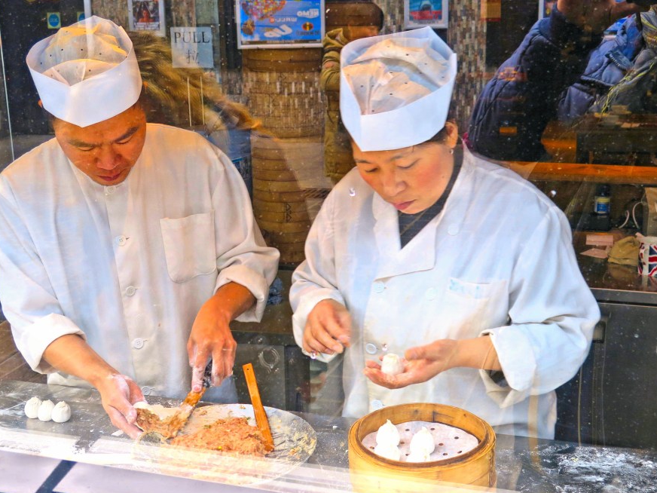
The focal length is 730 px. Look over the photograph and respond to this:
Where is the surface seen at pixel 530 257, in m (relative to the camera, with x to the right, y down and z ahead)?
(0.40, 0.02, 1.45)

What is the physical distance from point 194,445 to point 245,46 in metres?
0.86

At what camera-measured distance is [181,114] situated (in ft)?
5.40

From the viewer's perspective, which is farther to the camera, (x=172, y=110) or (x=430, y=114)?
(x=172, y=110)

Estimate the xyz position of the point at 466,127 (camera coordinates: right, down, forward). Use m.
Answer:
(0.27, -0.23, 1.41)

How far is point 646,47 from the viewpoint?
4.35ft

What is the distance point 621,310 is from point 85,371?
122 centimetres

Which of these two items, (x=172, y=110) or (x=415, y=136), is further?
(x=172, y=110)

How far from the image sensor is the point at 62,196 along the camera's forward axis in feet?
5.52

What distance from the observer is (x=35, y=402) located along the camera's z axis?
68.3 inches

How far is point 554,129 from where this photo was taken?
1.44 metres

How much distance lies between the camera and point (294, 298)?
1684mm

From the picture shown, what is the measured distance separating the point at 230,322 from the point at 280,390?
202 millimetres

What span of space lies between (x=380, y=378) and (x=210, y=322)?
44 cm

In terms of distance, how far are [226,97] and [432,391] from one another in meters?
0.77

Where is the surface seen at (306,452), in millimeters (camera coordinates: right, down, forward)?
(-46, 423, 1491)

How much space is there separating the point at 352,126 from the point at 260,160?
0.30 meters

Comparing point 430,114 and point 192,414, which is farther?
point 192,414

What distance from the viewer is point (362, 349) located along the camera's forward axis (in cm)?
159

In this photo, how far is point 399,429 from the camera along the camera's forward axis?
4.60ft

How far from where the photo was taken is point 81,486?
60.1 inches
